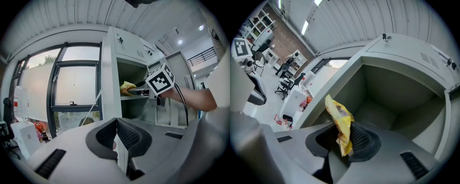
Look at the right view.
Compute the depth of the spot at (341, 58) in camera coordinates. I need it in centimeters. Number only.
202.5
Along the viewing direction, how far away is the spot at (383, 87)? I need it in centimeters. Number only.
19.4
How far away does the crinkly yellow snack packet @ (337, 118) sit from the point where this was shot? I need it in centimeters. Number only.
8.4
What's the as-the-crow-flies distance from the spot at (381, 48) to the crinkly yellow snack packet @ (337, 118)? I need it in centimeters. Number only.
22.9
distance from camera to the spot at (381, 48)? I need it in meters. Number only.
0.123
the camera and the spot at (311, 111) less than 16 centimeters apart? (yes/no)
Yes.
